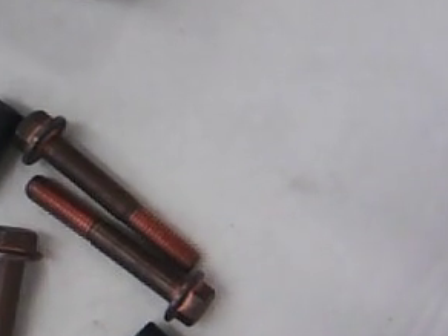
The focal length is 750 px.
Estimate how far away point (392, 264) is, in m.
0.26
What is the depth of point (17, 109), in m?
0.26
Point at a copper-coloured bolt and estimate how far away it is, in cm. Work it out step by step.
Pixel: (189, 296)
Opposite edges: (54, 181), (203, 313)
Size in the image = √((203 - 54)² + (313 - 181)²) = 199 px
Physical size ≈ 6.9 cm
Distance = focal length × physical size / size in the image = 750 × 6.9 / 199 = 26.0 cm
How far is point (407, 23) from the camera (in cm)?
25.5
